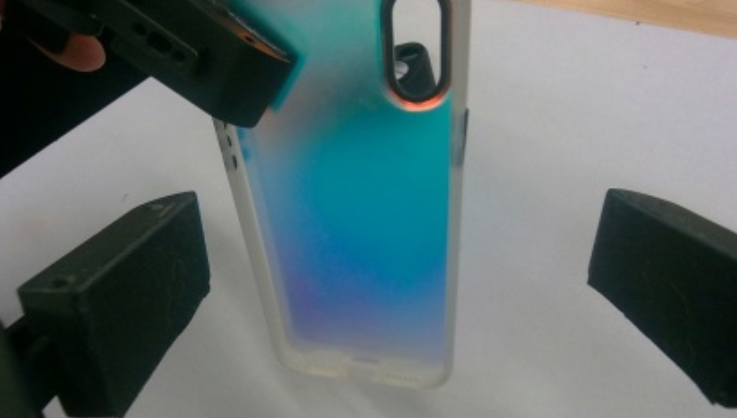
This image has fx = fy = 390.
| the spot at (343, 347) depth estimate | 6.6 in |
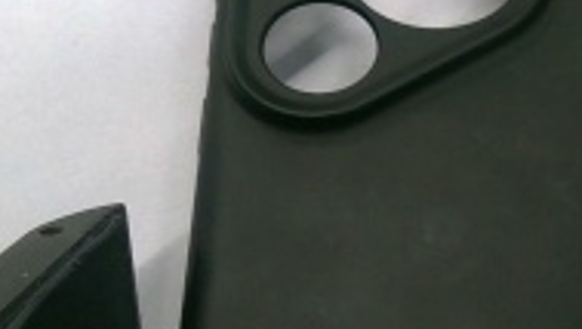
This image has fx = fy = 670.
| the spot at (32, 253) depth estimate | 3.1 in |
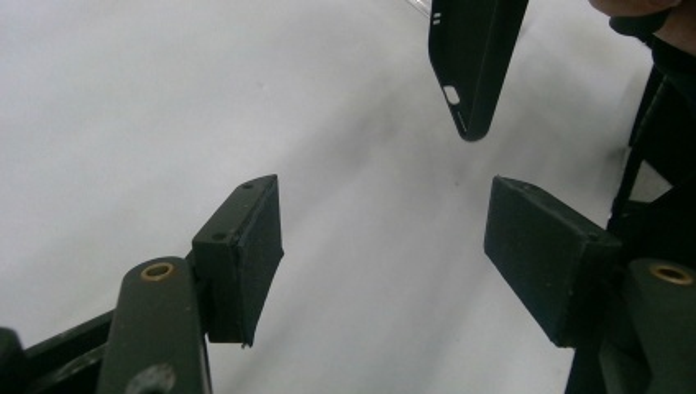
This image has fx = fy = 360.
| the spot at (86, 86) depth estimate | 7.2 in |
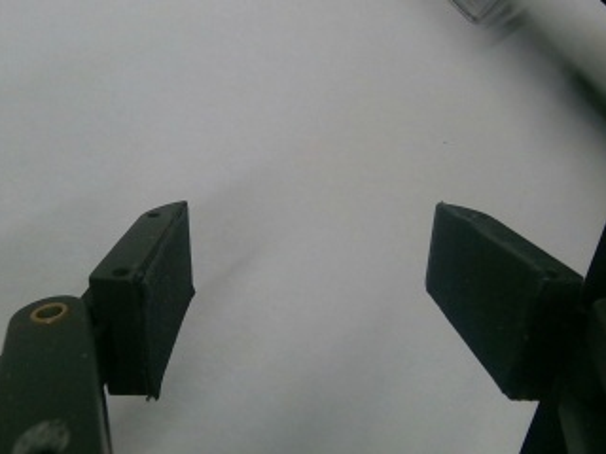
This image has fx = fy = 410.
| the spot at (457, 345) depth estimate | 7.6 in |
